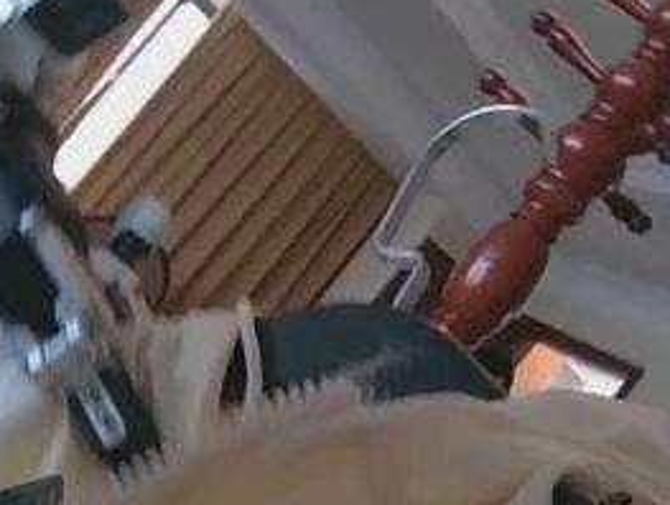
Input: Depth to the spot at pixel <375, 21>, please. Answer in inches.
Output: 185.2 inches.
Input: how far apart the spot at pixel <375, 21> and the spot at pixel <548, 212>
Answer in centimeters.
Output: 375.6 centimeters.
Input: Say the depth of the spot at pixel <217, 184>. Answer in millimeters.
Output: 5562 millimeters.
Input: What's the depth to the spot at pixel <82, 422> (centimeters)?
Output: 33.7 centimeters.
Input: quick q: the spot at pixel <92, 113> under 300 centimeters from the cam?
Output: No.
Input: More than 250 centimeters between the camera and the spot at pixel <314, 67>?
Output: Yes.
